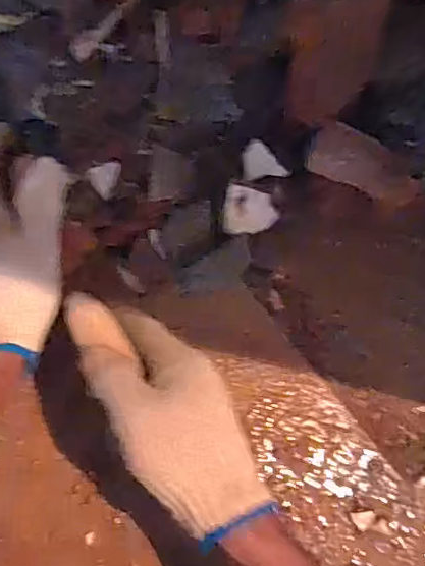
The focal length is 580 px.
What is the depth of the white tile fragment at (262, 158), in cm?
51.4
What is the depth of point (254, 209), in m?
0.504
